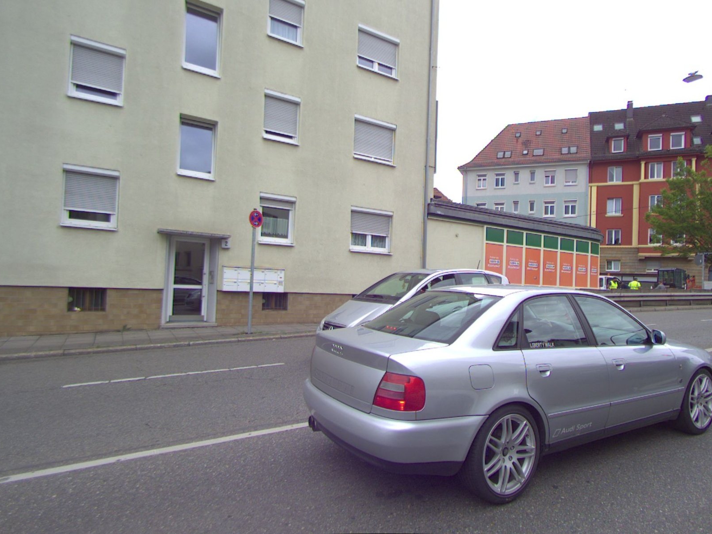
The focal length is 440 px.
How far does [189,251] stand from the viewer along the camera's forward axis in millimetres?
16399

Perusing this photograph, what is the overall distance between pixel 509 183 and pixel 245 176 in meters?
43.9

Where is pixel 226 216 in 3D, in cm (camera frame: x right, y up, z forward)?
(-353, 133, 1230)

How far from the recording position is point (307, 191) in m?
13.5

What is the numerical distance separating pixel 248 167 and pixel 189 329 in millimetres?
4619

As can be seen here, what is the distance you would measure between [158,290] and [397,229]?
758cm

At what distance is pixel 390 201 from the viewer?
14.9m

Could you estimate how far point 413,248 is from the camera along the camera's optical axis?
50.5 ft

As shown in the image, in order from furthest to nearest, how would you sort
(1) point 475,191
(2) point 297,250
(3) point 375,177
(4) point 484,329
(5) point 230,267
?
(1) point 475,191 > (3) point 375,177 > (2) point 297,250 > (5) point 230,267 > (4) point 484,329

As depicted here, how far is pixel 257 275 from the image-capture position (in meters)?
12.6

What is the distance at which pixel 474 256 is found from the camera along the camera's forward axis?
16870mm

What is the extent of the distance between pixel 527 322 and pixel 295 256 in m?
9.69

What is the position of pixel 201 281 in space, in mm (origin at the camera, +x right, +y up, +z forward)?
(-4219, -396, 12397)

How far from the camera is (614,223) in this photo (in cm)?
4555

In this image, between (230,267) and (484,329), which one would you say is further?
(230,267)

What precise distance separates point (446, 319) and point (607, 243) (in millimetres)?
50458

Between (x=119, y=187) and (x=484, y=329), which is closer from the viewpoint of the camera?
(x=484, y=329)

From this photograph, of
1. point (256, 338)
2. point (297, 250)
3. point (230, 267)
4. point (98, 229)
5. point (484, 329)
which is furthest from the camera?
point (297, 250)

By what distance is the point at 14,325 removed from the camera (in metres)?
10.2

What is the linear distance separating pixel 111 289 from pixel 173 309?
231cm

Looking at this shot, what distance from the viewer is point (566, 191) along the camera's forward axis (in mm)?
47647

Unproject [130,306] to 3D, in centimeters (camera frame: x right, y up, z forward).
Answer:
(-555, -93, 1124)
